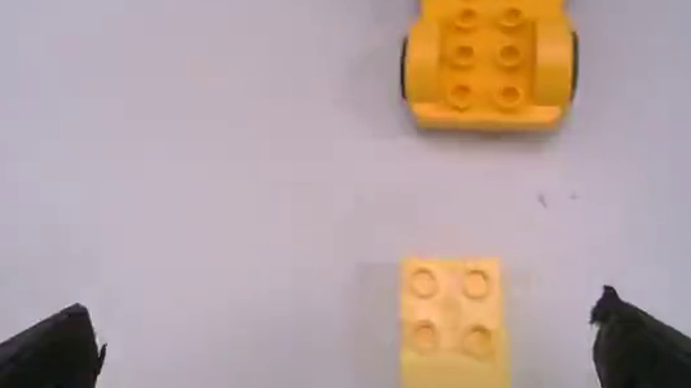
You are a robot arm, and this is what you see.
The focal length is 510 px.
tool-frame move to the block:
33 mm right, then 50 mm down, then 45 mm forward
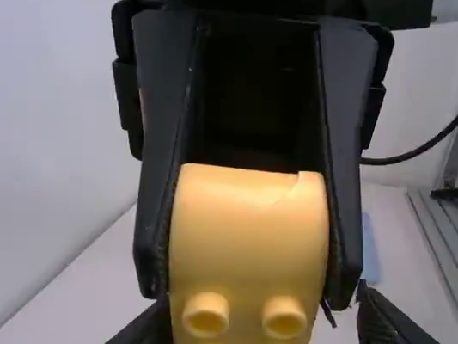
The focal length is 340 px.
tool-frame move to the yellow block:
5 mm left, then 33 mm up, then 18 mm back
